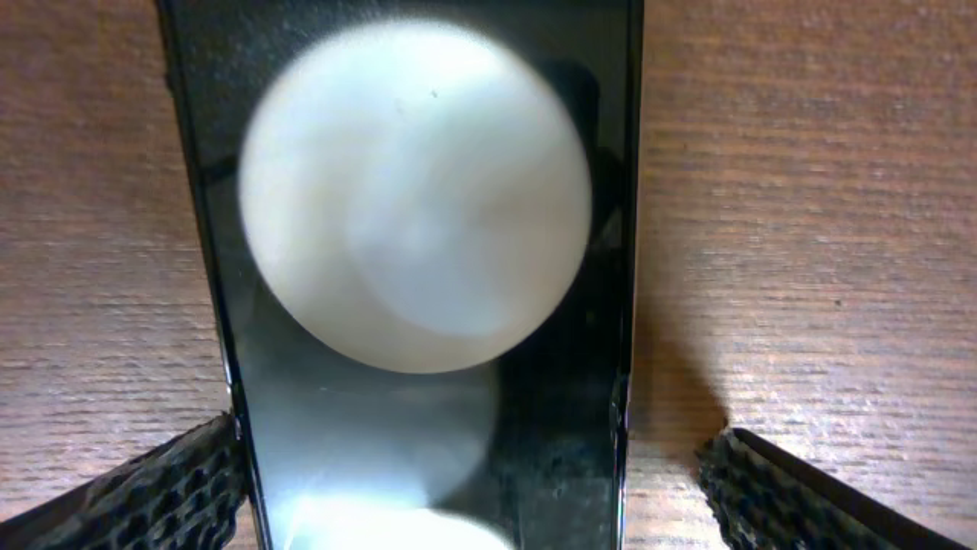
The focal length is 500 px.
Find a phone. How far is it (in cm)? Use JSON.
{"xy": [483, 448], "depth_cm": 9.3}
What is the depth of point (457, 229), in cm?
8.3
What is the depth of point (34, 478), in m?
0.102
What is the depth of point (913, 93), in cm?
8.1
